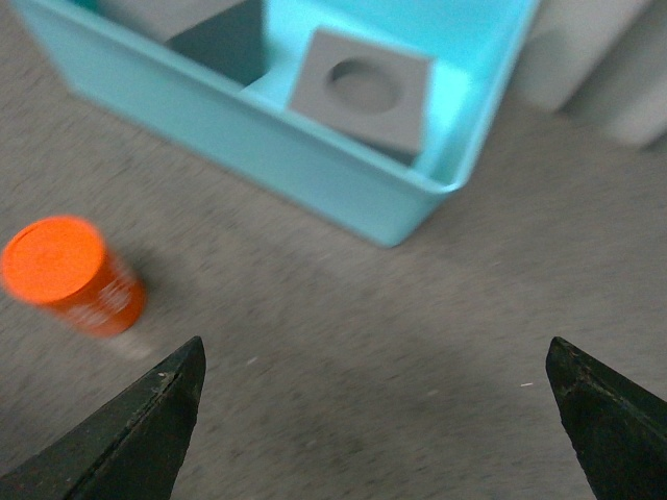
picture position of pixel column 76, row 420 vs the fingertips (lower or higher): lower
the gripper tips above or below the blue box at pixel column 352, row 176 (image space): below
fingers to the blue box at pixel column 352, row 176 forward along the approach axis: 0.151m
